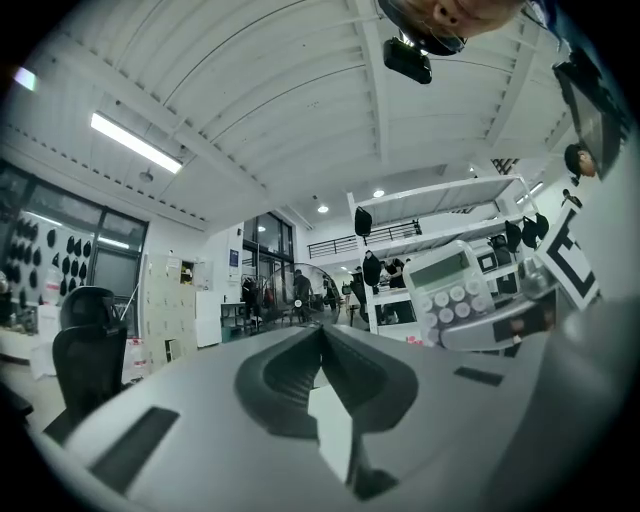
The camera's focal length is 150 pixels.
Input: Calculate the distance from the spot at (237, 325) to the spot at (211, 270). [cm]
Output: About 159.1 cm
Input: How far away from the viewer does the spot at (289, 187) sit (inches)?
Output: About 91.0 in
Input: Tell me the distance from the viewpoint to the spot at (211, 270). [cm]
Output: About 268.2 cm
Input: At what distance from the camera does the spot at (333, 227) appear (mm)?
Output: About 8260 mm
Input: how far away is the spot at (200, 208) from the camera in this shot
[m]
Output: About 2.505 m
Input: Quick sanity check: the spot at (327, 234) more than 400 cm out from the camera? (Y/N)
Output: Y
